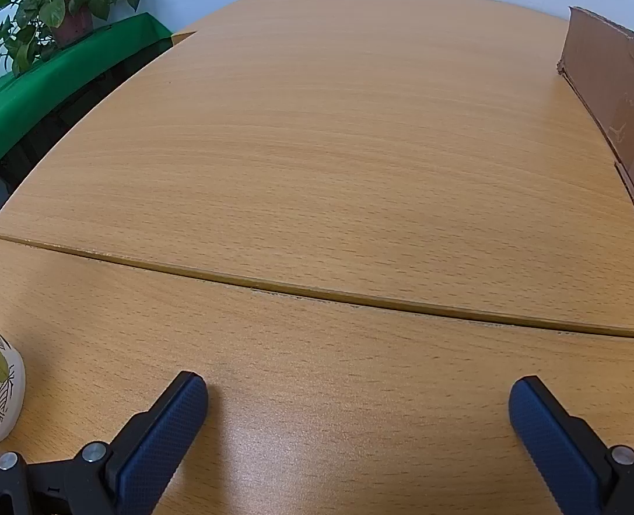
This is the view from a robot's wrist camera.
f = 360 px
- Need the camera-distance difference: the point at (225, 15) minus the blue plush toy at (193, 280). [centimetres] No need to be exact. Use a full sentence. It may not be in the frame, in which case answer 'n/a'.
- n/a
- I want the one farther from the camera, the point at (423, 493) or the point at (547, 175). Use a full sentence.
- Measured from the camera, the farther of the point at (423, 493) and the point at (547, 175) is the point at (547, 175).
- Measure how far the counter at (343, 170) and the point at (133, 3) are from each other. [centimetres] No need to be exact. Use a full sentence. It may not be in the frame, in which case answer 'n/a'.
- Going straight from the counter at (343, 170) to the point at (133, 3) covers 94 cm.
